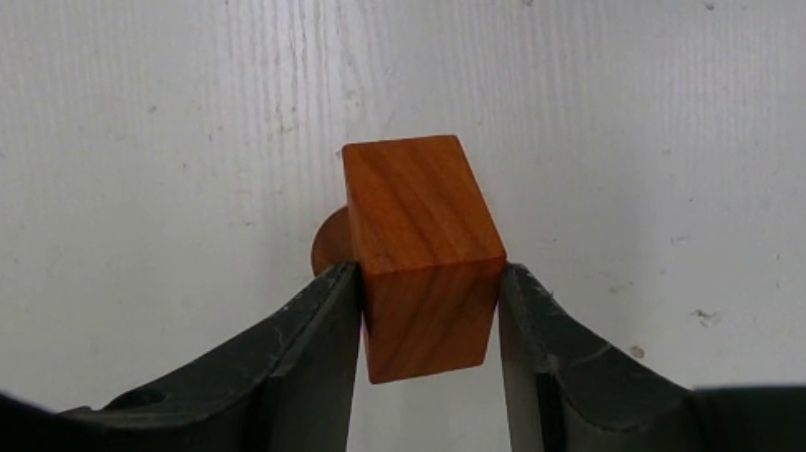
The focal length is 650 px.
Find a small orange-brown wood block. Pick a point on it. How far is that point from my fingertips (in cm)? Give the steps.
Where the fingertips would meet: pixel (427, 279), depth ≈ 14.9 cm
Small orange-brown wood block: pixel (426, 248), depth ≈ 13.3 cm
Forward = object depth − fingertip depth = 13.3 − 14.9 = -1.6 cm
Right of the fingertips ≈ 0.1 cm
Down from the fingertips ≈ -0.8 cm
Distance = √(forward² + right² + down²) = √((-1.6)² + 0.1² + (-0.8)²) = 1.8 cm
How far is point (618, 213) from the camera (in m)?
0.225
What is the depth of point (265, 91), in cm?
21.4
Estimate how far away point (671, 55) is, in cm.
22.2
